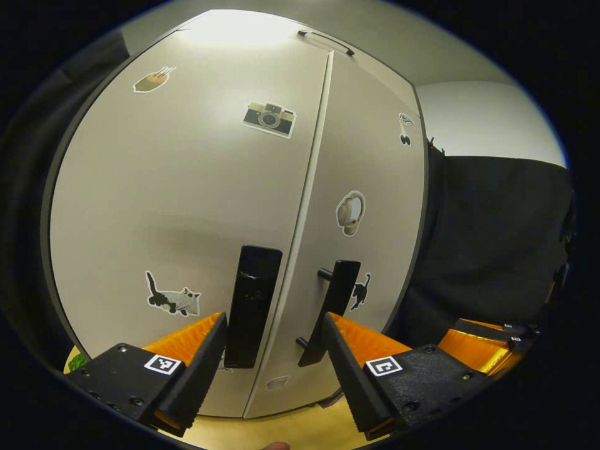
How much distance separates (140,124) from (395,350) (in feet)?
0.814

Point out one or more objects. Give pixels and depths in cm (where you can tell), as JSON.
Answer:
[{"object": "pale wooden floor", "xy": [290, 427]}, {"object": "white shoe cabinet", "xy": [178, 205], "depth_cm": 12.8}]

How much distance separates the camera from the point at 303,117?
17.3 centimetres

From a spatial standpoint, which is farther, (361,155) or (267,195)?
(361,155)

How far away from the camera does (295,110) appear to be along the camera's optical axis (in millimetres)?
168

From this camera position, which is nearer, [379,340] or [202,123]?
[379,340]

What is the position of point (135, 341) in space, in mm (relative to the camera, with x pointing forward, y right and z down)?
(106, -148, 125)

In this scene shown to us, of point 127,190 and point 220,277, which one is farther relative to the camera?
point 220,277

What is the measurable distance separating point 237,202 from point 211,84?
0.431 ft

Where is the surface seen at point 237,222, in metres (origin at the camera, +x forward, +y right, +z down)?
(0.153, -0.050, -0.003)

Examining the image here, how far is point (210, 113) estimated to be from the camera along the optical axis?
13.0 centimetres

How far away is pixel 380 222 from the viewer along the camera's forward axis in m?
0.241

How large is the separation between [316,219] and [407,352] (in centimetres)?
14.8

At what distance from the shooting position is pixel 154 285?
0.395 ft

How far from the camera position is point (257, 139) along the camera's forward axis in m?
0.154

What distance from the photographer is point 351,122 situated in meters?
0.204

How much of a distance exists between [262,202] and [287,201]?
0.074 feet

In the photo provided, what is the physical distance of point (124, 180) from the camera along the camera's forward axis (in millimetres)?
103
